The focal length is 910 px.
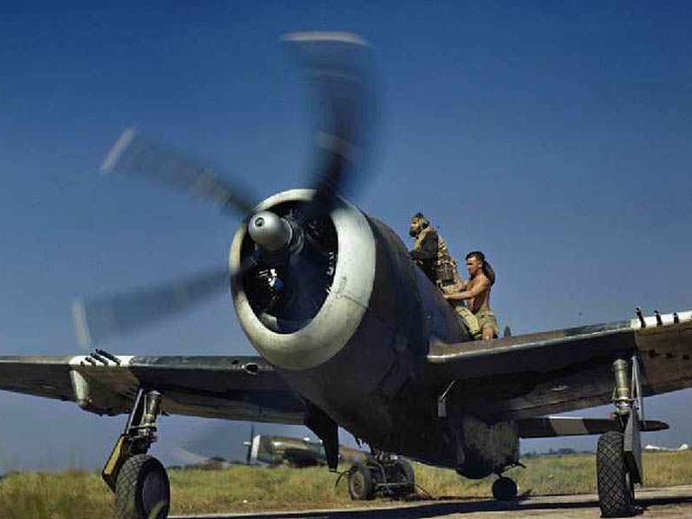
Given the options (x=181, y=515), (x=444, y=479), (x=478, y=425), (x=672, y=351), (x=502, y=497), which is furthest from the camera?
(x=444, y=479)

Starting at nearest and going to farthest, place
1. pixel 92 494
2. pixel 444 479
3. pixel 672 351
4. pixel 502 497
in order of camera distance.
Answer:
1. pixel 92 494
2. pixel 672 351
3. pixel 502 497
4. pixel 444 479

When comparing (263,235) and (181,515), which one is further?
(181,515)

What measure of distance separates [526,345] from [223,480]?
2833 cm

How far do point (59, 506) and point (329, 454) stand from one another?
7.71 metres

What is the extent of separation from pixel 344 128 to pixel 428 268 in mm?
3936

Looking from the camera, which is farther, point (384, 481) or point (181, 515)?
point (384, 481)

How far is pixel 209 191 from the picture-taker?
10.3 meters

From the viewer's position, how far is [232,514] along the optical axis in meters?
16.4

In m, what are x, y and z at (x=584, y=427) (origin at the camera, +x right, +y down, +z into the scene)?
(5.08, 3.59, 19.16)

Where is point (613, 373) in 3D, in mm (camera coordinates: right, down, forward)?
(3503, 1499, 11776)

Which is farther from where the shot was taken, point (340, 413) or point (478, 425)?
point (478, 425)

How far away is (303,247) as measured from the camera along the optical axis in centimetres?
994

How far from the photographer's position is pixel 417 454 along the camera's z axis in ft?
41.0

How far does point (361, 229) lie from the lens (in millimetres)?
9961

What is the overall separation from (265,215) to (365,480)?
45.8ft

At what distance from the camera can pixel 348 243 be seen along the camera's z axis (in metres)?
9.82

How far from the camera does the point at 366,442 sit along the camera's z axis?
11835 mm

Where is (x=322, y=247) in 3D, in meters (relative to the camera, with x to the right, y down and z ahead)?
(-0.26, -0.14, 10.17)

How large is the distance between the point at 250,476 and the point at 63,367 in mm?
25646

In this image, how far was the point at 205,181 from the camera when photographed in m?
10.3

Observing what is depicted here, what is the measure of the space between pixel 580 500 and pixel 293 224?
31.0 ft

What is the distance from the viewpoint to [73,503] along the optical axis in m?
4.49
